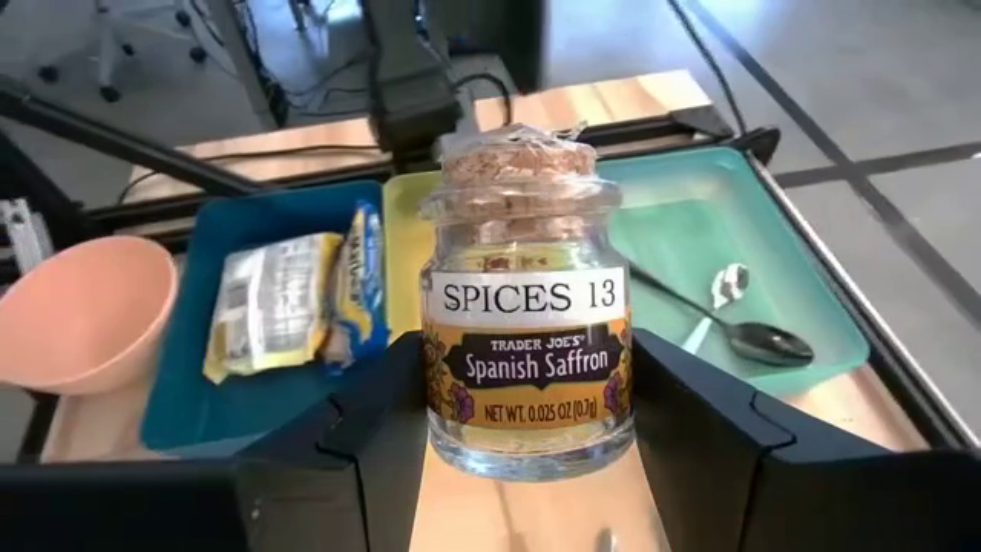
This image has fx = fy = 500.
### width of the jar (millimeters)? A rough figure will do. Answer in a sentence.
The true width of the jar is 36 millimeters.

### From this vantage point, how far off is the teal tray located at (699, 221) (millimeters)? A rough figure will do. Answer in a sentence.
The distance between the lens and the teal tray located at (699, 221) is 546 millimeters.

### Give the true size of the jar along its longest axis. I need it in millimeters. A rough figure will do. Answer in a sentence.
End to end, the jar spans about 63 millimeters.

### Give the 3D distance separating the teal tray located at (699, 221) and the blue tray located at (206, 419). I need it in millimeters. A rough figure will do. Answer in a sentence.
The estimated distance from the blue tray located at (206, 419) to the teal tray located at (699, 221) is 524 millimeters.

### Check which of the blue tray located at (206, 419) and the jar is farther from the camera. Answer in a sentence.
Out of the blue tray located at (206, 419) and the jar, the one further from the camera is the blue tray.

